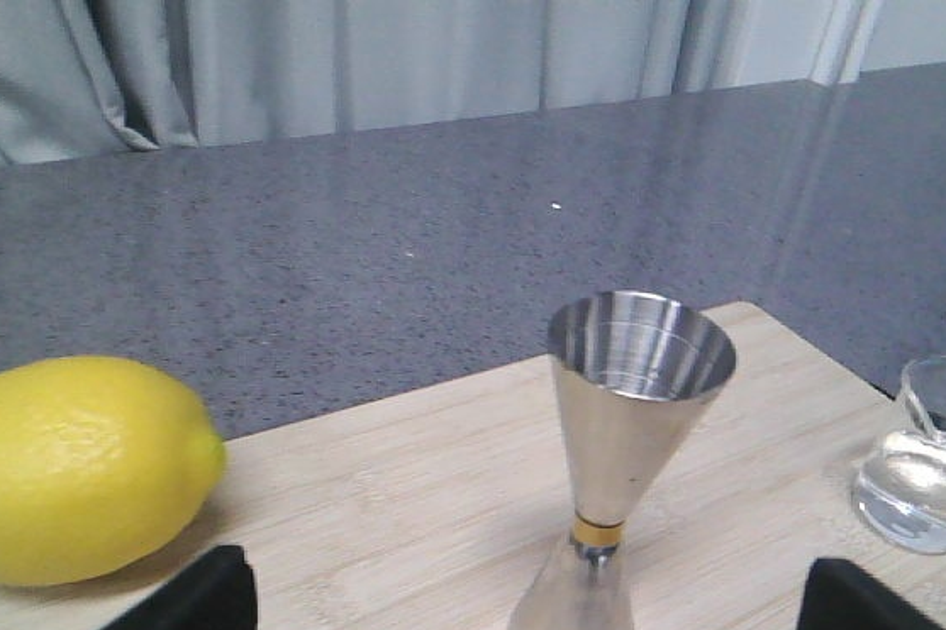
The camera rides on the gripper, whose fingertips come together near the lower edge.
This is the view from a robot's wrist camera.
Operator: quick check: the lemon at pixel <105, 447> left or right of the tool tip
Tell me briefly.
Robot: The lemon at pixel <105, 447> lies to the gripper's left.
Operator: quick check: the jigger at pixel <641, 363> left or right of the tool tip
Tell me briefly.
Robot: The jigger at pixel <641, 363> lies to the gripper's right.
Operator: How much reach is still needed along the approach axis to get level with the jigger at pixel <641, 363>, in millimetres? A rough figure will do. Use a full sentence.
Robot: The axial distance from the jaws to the jigger at pixel <641, 363> is 110 millimeters.
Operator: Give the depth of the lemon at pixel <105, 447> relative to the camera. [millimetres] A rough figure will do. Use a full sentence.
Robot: The photo places the lemon at pixel <105, 447> at a depth of 232 millimeters.
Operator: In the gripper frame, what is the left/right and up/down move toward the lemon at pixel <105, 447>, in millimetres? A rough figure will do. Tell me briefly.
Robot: Go 116 millimeters left and 29 millimeters down.
